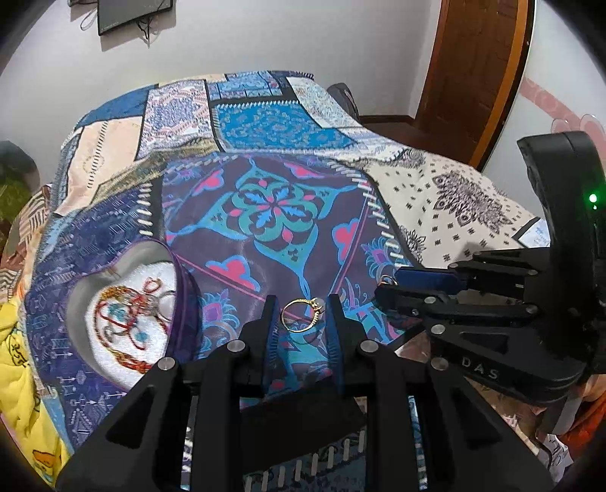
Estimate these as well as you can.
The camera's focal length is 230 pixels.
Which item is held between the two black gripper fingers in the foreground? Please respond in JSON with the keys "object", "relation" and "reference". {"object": "gold-coloured ring", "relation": "between", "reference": "black gripper fingers"}
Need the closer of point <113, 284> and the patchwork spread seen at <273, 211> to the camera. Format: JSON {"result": "point <113, 284>"}
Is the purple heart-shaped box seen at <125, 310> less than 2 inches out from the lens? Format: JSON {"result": false}
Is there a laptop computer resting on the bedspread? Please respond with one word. No
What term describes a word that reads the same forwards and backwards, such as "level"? A palindrome
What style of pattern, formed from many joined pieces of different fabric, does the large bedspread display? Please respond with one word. Patchwork
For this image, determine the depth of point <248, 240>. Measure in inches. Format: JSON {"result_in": 6.5}
